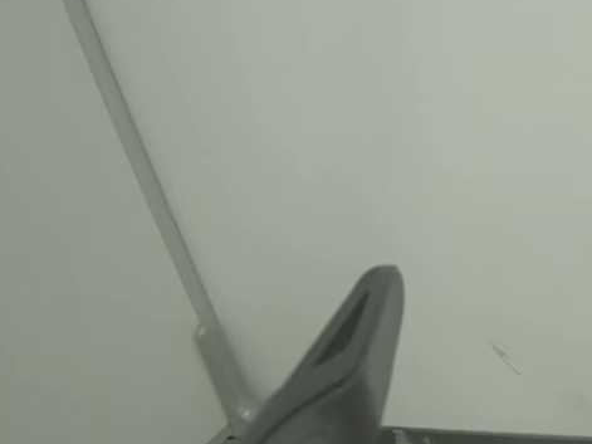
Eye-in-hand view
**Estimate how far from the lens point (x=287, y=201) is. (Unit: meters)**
The depth is 0.902 m.

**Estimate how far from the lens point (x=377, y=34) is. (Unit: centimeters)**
Somewhere near 73.1 cm.

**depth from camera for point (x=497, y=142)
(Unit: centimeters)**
68.9 cm.

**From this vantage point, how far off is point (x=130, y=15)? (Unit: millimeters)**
Close to 936 mm.

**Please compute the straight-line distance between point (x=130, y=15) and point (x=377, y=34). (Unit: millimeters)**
About 357 mm apart.

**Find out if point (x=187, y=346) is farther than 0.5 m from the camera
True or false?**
True

